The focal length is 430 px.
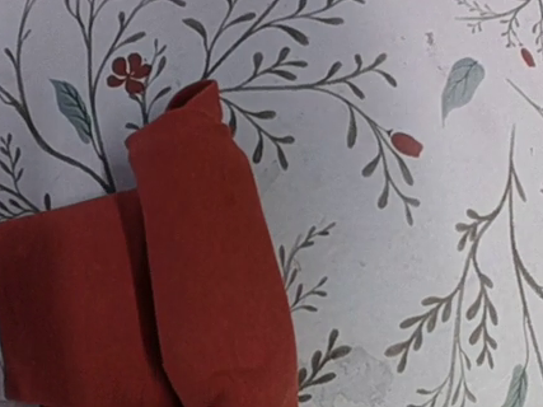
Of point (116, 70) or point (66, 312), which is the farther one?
point (116, 70)

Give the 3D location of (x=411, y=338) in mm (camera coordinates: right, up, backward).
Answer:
(41, -39, -118)

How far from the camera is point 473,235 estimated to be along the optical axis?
0.413 feet

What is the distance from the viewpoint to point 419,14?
14.4cm

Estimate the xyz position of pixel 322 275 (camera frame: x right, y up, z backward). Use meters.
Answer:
(0.014, -0.020, -0.121)

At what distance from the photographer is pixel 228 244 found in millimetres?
97

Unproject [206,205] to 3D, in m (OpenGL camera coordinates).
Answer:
(-0.015, 0.000, -0.098)

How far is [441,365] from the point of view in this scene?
11.7 centimetres

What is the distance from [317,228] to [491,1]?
120 millimetres

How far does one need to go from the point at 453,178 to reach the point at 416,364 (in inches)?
2.29

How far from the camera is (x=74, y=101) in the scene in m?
0.129

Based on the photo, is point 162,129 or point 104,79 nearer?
point 162,129

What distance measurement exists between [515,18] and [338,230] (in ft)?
0.387

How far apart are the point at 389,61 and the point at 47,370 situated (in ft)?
0.460

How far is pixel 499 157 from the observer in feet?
0.435

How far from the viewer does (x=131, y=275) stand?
103 millimetres

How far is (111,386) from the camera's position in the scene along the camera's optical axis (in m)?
0.095

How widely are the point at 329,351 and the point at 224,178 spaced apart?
0.186 ft

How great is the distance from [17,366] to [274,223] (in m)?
0.084

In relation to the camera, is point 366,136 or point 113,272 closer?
point 113,272

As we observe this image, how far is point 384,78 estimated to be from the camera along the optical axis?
136 millimetres
